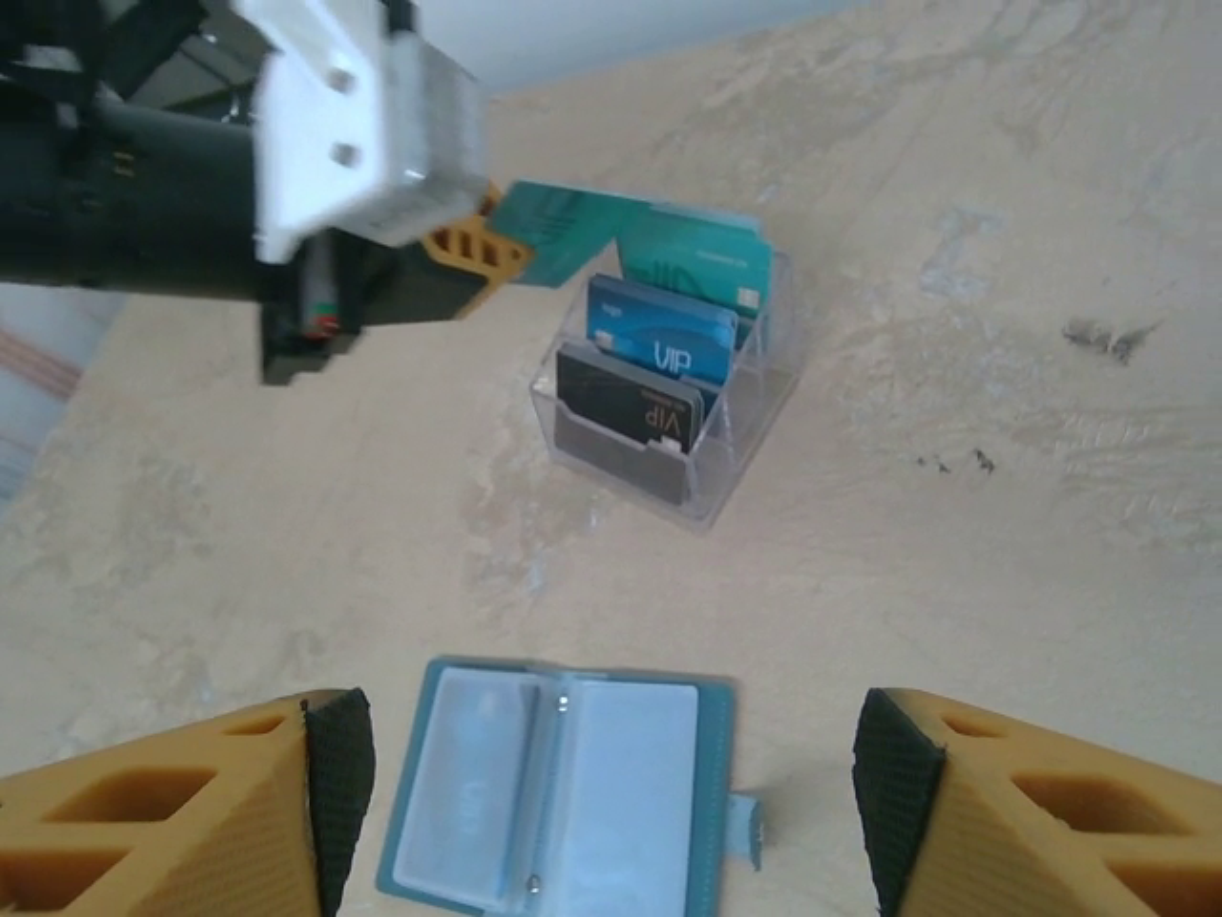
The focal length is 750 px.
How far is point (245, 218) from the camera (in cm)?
22.8
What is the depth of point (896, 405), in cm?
34.6
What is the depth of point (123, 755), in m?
0.073
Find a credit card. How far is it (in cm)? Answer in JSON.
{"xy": [604, 390], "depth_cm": 36.1}
